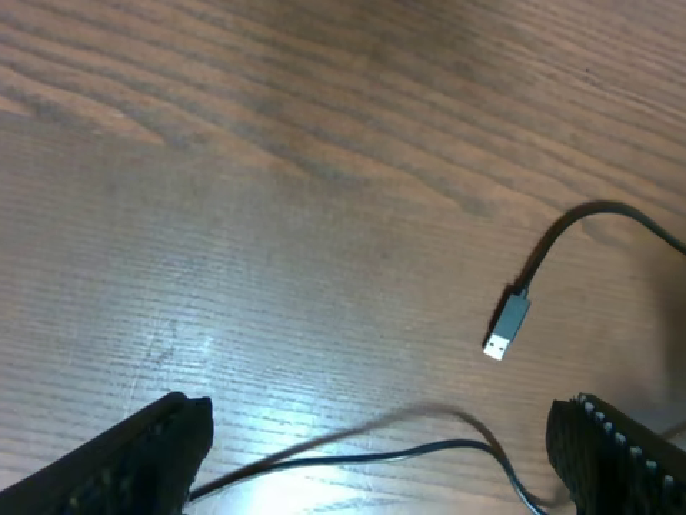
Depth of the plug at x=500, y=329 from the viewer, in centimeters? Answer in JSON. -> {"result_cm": 26.9}
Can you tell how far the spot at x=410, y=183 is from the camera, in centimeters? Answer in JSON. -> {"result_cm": 25.7}
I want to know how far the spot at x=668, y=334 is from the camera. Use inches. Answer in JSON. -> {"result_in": 11.5}
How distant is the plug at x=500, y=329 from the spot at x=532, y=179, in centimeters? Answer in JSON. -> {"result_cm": 9.1}
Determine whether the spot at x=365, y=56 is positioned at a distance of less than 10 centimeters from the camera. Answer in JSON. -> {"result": false}
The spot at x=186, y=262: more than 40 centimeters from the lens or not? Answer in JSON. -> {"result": false}
